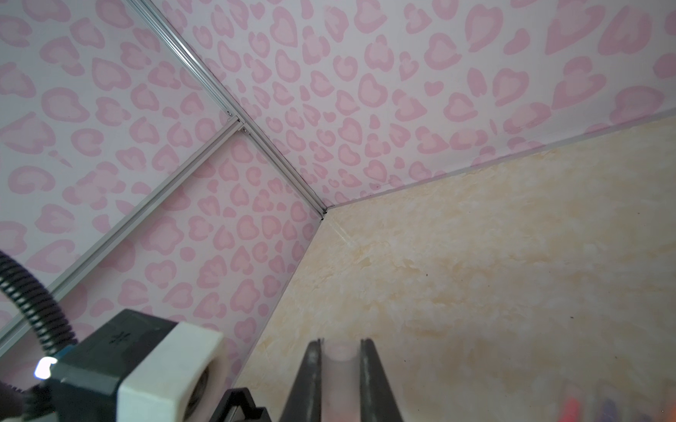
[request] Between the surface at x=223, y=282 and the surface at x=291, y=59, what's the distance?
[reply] 57.5 centimeters
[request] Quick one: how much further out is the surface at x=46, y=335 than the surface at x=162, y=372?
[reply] 2.4 centimeters
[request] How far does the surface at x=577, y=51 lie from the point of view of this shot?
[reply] 40.0 centimeters
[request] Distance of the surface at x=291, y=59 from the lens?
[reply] 61.5 centimeters
